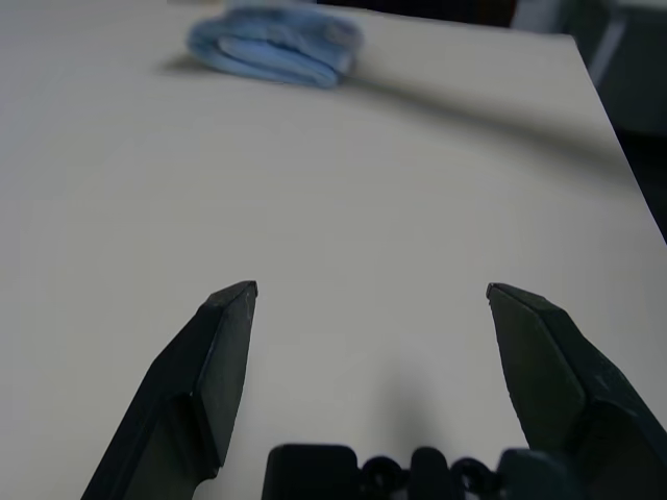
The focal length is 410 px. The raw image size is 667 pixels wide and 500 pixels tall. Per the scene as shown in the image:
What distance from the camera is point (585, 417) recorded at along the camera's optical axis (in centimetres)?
7.4

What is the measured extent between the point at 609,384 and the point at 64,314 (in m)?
0.23

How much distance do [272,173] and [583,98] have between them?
400mm

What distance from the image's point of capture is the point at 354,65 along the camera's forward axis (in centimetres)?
52.1

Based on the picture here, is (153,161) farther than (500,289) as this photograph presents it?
Yes

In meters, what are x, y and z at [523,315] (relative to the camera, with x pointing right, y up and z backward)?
(0.046, -0.015, -0.099)

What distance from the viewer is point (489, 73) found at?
20.86 inches

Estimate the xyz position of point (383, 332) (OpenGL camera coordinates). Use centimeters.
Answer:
(2.6, -4.1, -21.6)

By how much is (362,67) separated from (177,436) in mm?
521

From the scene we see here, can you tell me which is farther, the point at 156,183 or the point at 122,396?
the point at 156,183

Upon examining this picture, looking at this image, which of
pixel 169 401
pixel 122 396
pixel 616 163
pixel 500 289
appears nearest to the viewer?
pixel 169 401

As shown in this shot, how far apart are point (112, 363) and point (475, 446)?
0.17 meters

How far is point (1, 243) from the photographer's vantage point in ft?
0.82

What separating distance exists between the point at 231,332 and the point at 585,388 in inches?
2.96

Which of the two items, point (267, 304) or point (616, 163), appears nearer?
point (267, 304)

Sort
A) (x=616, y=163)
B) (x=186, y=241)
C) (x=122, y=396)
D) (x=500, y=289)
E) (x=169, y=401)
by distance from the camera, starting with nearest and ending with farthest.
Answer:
1. (x=169, y=401)
2. (x=500, y=289)
3. (x=122, y=396)
4. (x=186, y=241)
5. (x=616, y=163)

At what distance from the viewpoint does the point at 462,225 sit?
0.946 feet

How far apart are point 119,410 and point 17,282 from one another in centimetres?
11.4

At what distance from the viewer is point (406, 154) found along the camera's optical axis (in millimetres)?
358

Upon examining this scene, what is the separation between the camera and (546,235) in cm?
28.4

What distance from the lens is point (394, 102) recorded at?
44.0 centimetres

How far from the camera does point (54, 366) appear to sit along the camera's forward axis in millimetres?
186

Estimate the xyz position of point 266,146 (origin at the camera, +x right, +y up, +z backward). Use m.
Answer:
(-0.057, 0.093, -0.353)
